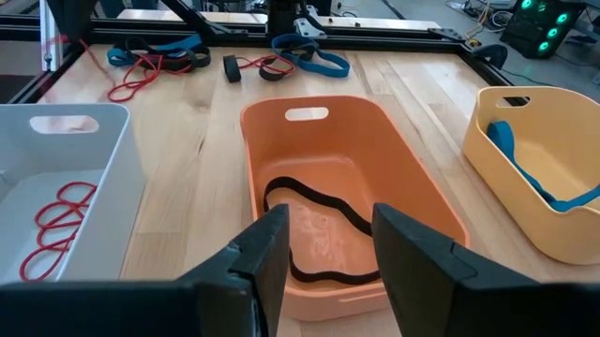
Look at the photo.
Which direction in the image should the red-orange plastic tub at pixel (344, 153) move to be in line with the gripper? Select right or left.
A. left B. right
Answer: A
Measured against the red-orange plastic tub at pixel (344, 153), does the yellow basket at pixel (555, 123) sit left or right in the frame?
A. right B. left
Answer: A
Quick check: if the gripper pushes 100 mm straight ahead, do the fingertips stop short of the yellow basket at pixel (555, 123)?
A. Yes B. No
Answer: A
